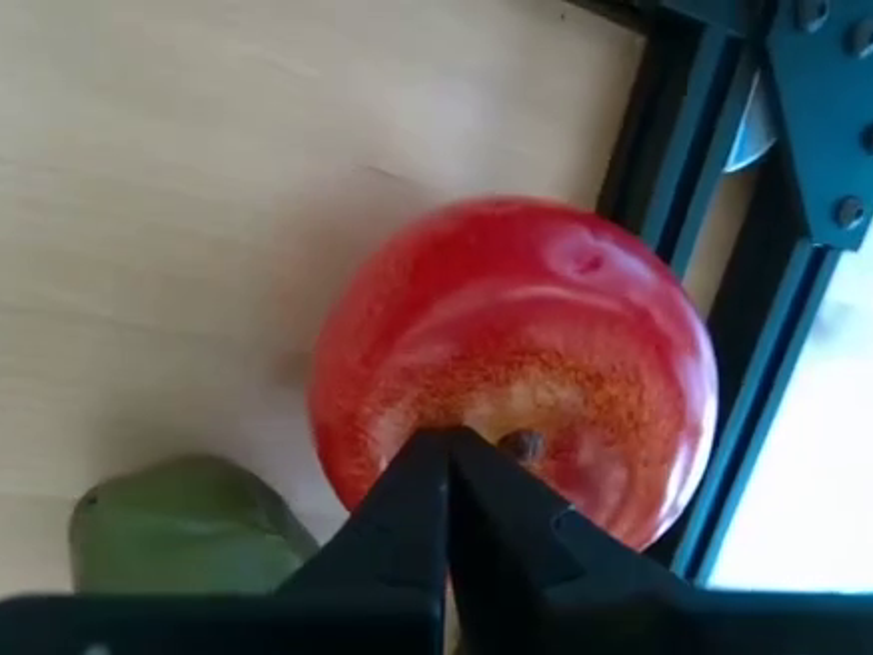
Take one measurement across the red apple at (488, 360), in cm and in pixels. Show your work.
Actual size ≈ 7.5 cm
Opposite edges: (319, 336), (716, 393)
Apparent size = √((716 − 319)² + (393 − 336)²) = 401 px
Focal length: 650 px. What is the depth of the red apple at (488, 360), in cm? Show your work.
Depth = focal length × actual size / apparent size = 650 × 7.5 / 401 = 12.2 cm
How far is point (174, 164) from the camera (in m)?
0.146
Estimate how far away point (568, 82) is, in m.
0.166
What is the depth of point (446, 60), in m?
0.155
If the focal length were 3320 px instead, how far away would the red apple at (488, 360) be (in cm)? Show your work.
Depth = focal length × actual size / apparent size = 3320 × 7.5 / 401 = 62.1 cm
